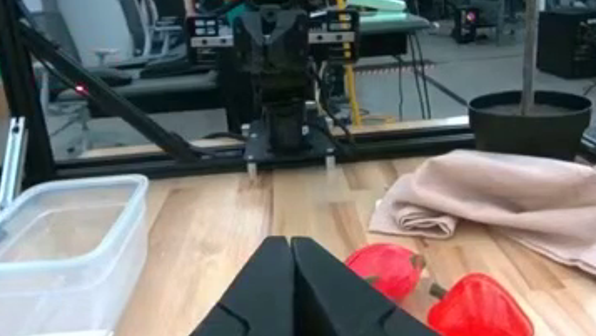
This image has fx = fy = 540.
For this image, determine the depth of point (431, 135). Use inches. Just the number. 31.9
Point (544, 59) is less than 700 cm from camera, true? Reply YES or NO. YES
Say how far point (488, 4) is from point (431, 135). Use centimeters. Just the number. 454.7
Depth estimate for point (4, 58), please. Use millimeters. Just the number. 678
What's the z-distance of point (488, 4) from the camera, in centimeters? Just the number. 489.3
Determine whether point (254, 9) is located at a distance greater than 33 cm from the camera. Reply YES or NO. YES
